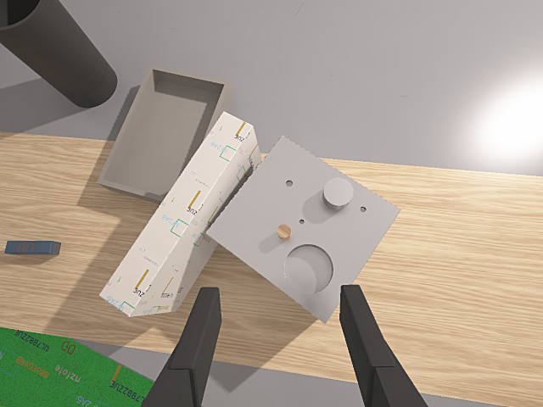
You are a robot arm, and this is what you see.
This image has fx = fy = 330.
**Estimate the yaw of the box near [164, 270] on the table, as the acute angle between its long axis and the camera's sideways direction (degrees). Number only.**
60

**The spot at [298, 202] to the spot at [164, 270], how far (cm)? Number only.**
11.9

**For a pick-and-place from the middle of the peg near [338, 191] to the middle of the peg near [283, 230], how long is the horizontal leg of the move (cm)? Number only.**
5.3

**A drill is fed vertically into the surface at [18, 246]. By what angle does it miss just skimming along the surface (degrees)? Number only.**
90

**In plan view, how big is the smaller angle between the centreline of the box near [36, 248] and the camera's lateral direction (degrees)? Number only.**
1

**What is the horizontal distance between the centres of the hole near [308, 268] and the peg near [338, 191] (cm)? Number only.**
6.4

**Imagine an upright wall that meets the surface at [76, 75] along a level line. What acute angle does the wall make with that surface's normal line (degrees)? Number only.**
89

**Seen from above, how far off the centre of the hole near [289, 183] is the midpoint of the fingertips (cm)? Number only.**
9.5

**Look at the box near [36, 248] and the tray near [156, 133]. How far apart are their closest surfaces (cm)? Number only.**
7.5

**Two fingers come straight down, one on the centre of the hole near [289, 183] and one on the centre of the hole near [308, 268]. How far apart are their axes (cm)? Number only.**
7.3

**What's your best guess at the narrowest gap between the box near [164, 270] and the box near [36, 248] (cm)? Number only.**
11.7

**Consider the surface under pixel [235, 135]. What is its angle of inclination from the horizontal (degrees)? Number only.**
0

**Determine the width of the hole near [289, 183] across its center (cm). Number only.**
0.6

